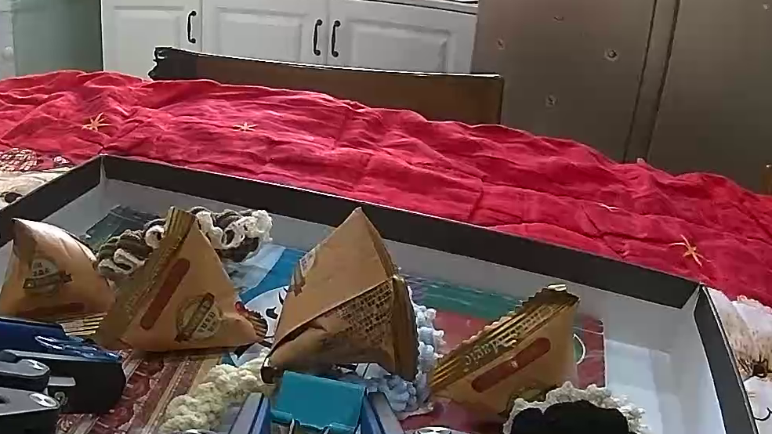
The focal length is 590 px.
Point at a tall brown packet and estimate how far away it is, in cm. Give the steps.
Pixel: (344, 308)
Endpoints: (339, 226), (341, 363)
Apparent size = √((341 - 339)² + (363 - 226)²) = 137 px
Physical size ≈ 4.4 cm
Depth = focal length × physical size / apparent size = 590 × 4.4 / 137 = 18.9 cm
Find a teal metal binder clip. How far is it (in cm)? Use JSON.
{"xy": [327, 407], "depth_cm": 16.0}
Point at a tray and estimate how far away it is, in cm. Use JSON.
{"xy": [666, 351], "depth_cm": 23.4}
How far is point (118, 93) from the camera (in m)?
0.52
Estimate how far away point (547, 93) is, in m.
1.21
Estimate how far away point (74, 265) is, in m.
0.22
